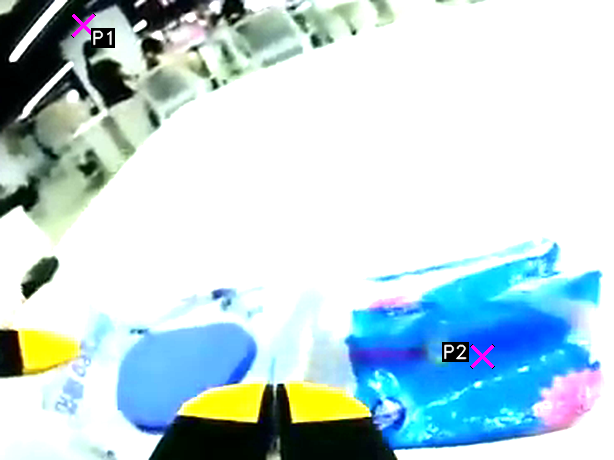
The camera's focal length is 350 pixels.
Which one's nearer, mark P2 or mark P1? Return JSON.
{"result": "mark P2"}

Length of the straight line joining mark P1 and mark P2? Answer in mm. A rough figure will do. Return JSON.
{"result_mm": 5846}

